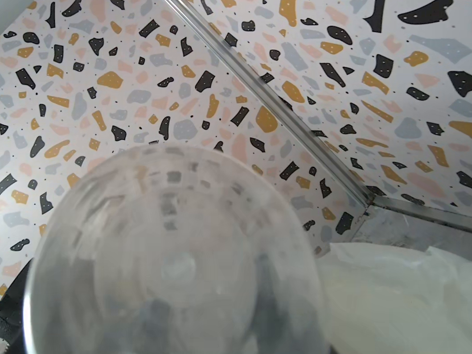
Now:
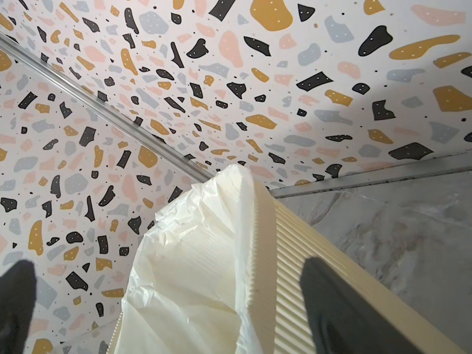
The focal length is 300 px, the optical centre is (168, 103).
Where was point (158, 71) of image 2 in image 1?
[331, 28]
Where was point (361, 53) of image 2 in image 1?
out of view
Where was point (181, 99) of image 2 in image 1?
[347, 70]
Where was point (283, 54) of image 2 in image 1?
out of view
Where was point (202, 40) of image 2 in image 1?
[447, 0]
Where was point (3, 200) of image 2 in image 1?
[114, 128]
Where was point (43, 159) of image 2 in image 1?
[156, 96]
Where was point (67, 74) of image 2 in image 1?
[196, 6]
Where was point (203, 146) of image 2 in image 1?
[349, 129]
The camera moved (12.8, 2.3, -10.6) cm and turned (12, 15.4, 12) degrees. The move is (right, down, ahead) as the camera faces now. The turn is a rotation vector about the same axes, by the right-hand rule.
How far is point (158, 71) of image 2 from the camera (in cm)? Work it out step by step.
Same point in image 1: (331, 28)
Lens distortion: small, but non-square pixels can throw off triangulation
Depth by eye ≈ 65.4 cm
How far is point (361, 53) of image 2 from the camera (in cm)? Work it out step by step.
Same point in image 1: out of view, so can't triangulate
Depth by eye ≈ 40.3 cm
